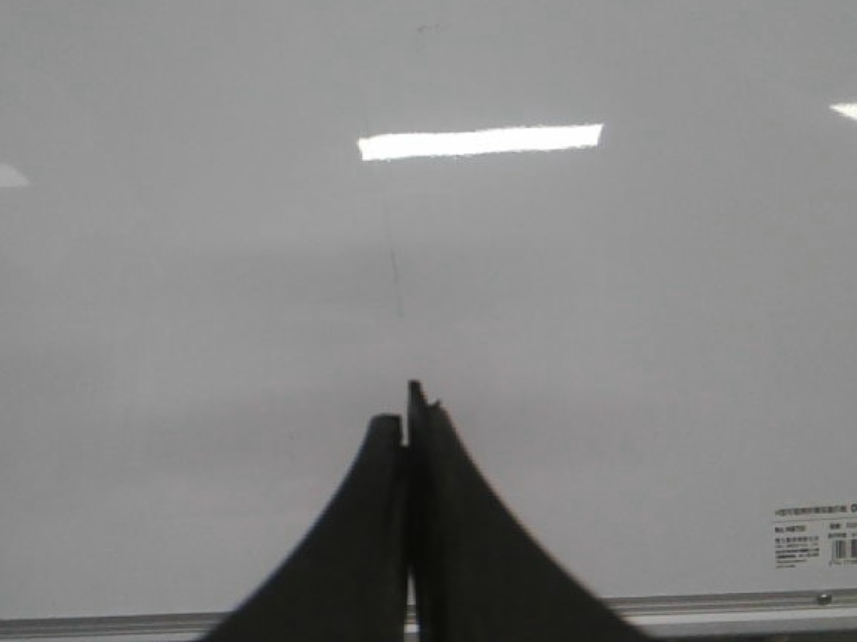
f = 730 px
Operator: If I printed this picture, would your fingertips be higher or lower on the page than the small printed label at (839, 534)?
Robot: The fingertips are higher in the picture.
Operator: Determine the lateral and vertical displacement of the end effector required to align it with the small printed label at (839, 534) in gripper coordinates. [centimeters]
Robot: It's 18.4 cm right and 14.7 cm down in the gripper's frame.
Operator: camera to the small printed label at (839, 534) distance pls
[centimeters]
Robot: It's about 31.6 cm away.
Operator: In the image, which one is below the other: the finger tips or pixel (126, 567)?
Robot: Pixel (126, 567) appears below the finger tips in the image.
